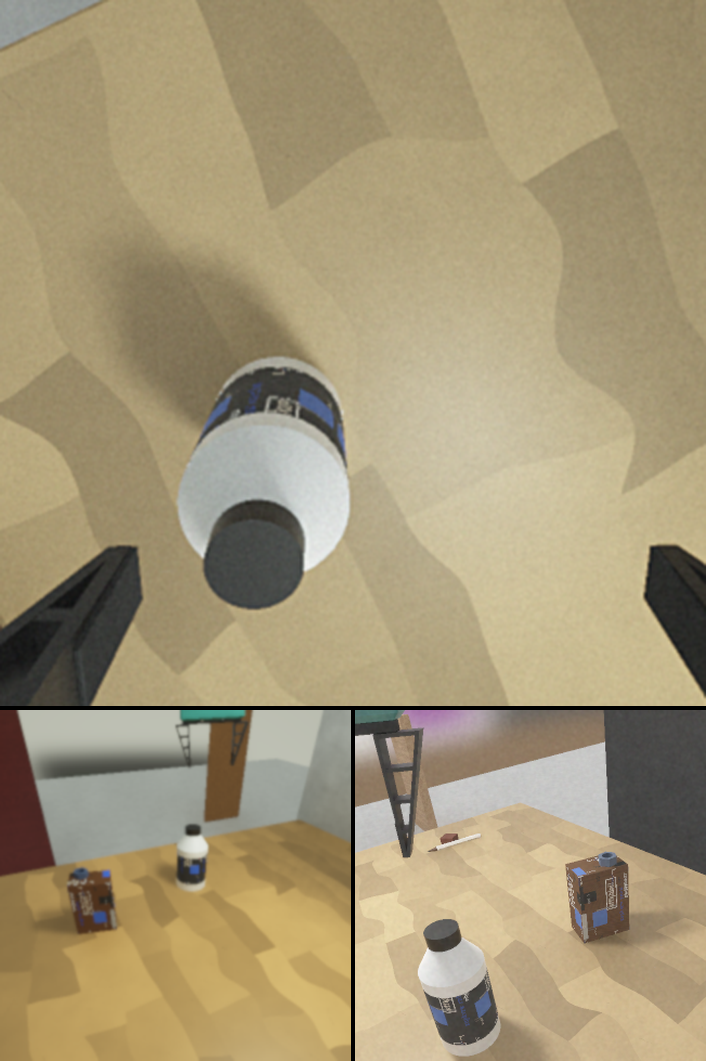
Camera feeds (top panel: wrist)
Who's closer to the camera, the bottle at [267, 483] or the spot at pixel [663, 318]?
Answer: the bottle at [267, 483]
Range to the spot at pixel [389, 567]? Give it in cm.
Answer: 35.1 centimetres
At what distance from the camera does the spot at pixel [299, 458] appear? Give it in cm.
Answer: 23.2 centimetres
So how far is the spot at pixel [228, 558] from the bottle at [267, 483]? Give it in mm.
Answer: 26 millimetres
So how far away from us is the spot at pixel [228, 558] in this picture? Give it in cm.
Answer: 20.7 centimetres
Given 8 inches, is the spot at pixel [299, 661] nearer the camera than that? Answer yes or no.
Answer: no
